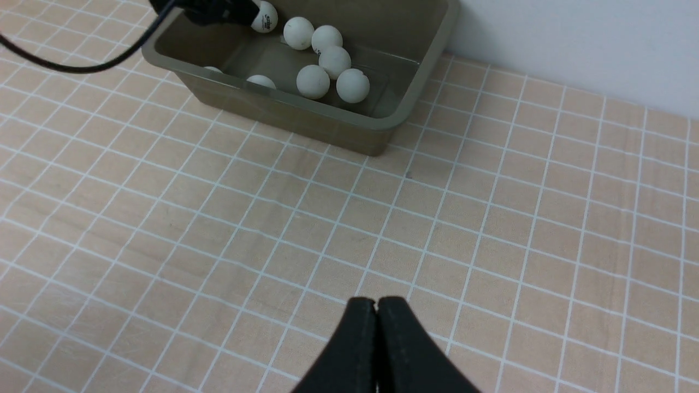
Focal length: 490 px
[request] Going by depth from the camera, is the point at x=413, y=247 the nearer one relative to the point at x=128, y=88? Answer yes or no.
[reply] yes
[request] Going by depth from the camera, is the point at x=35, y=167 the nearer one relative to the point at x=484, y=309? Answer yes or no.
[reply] no
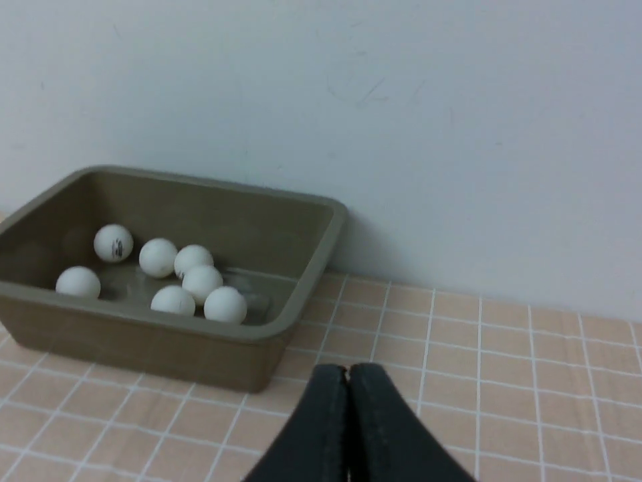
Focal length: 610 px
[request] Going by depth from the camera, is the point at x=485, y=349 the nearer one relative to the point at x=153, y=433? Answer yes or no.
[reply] no
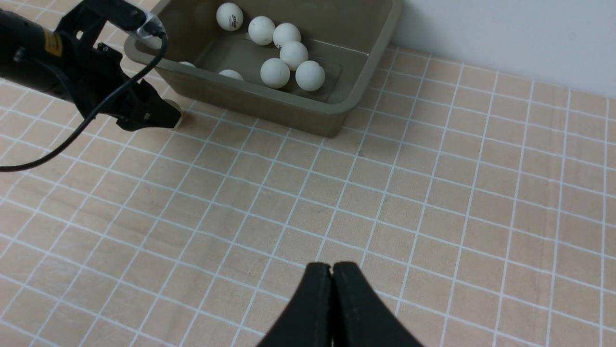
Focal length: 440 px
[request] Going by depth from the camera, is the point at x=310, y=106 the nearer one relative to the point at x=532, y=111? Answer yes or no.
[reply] yes
